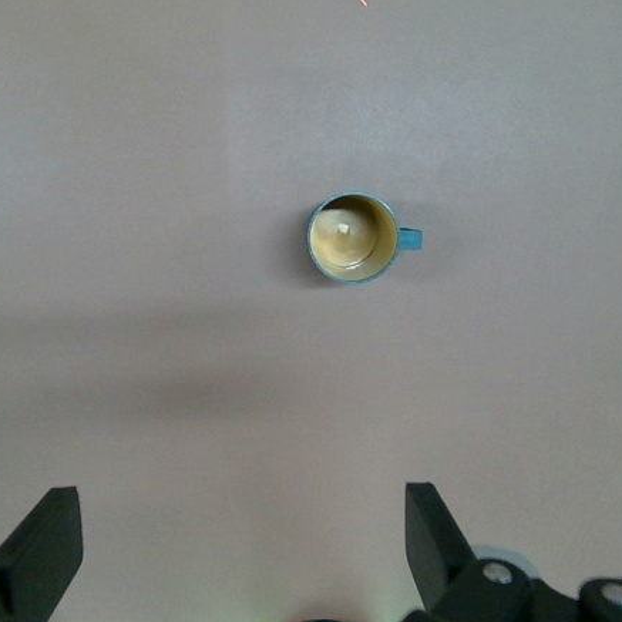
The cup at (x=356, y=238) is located 0.443 m from the end effector's fingertips.
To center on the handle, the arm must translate right.
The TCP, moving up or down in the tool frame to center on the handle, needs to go 0.070 m up.
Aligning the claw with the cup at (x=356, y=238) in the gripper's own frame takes 0.096 m right and 0.069 m up.
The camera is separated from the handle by 0.561 m.
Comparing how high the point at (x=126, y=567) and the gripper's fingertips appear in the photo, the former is lower.
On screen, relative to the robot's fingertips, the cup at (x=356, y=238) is higher.
